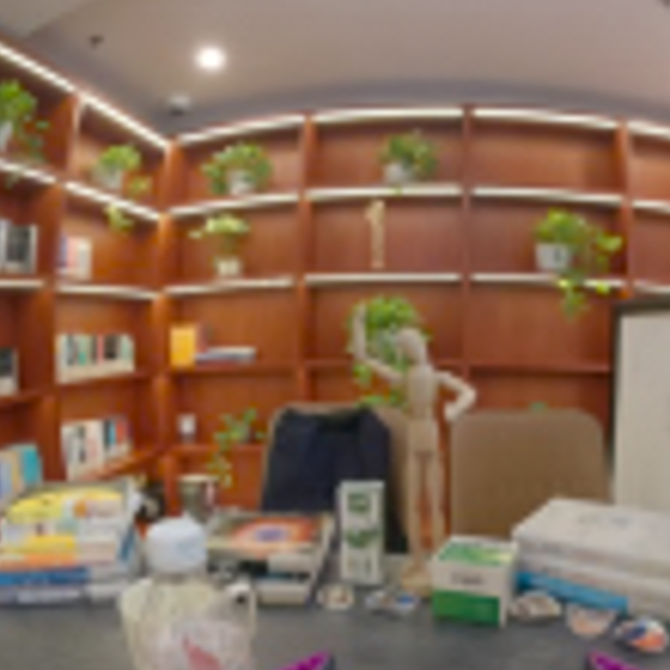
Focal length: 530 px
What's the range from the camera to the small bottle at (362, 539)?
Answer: 63.0 centimeters from the camera.
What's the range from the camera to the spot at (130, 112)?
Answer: 238.9 centimeters from the camera.
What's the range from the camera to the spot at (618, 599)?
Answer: 47.8 centimeters from the camera.
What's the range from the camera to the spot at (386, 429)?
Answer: 121.6 centimeters from the camera.
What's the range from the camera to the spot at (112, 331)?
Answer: 266.6 centimeters from the camera.
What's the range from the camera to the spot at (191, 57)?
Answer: 220.7 centimeters from the camera.
